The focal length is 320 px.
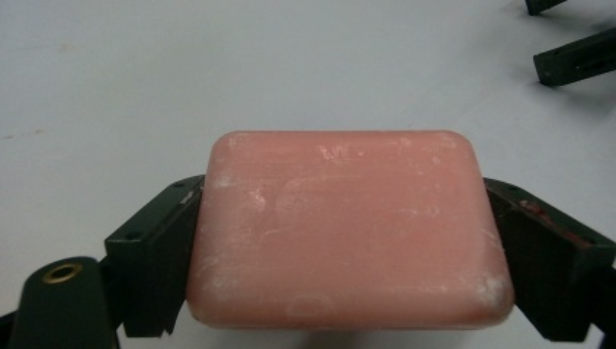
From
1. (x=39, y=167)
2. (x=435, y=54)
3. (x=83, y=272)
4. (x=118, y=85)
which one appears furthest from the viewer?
(x=435, y=54)

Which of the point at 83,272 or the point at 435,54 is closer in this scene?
the point at 83,272

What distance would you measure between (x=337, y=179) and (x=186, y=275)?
0.143 feet

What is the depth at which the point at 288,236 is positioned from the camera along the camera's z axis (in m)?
0.073

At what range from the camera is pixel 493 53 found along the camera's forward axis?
212 mm

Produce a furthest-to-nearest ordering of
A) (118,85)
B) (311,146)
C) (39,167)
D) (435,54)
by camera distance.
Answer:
(435,54) → (118,85) → (39,167) → (311,146)

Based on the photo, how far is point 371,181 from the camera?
0.080 metres

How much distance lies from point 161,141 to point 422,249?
140 mm

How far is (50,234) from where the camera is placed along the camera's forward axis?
134 millimetres

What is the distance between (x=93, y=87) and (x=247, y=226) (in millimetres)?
165

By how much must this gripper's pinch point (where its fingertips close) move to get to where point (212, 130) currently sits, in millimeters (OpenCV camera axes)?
(-60, -31, 54)

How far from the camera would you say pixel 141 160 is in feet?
0.511

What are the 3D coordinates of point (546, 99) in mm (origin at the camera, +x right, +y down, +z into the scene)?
(145, -46, 190)

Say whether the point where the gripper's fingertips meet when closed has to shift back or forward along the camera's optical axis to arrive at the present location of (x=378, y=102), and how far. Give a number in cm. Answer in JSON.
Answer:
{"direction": "forward", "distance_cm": 7.0}

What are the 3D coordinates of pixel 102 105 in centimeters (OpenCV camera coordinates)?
(-11.5, -3.9, 17.4)

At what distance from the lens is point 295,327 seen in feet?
0.224

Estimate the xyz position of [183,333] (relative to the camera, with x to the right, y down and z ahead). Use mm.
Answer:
(-46, 59, 116)

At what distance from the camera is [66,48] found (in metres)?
0.199

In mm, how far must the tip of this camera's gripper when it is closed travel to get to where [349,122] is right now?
72

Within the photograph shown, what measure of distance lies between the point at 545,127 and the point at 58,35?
306mm

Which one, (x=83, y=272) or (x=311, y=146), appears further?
(x=311, y=146)

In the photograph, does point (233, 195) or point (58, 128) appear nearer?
point (233, 195)

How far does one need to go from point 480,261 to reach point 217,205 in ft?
0.205

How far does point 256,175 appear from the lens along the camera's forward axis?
8.1cm

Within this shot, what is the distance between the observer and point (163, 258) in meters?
0.067

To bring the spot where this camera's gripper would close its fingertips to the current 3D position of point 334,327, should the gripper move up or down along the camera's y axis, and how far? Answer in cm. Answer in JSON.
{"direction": "down", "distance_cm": 2.6}

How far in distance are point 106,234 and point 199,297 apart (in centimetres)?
9.1
